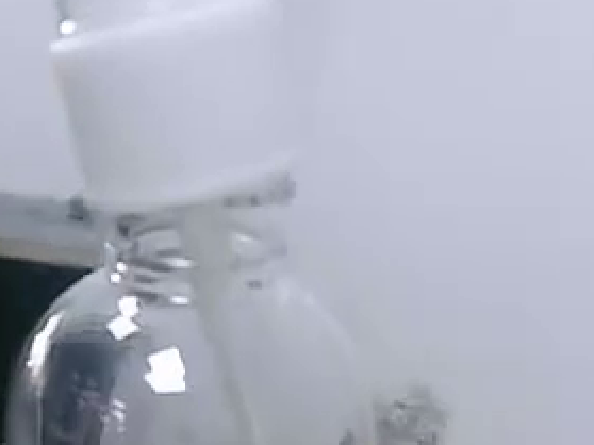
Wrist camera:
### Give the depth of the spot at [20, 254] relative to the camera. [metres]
1.531 metres

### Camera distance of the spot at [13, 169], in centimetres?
183.5 centimetres

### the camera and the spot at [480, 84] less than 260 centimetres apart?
yes

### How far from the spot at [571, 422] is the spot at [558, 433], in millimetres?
19 millimetres

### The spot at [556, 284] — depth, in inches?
39.2 inches

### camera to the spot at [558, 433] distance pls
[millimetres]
954 millimetres

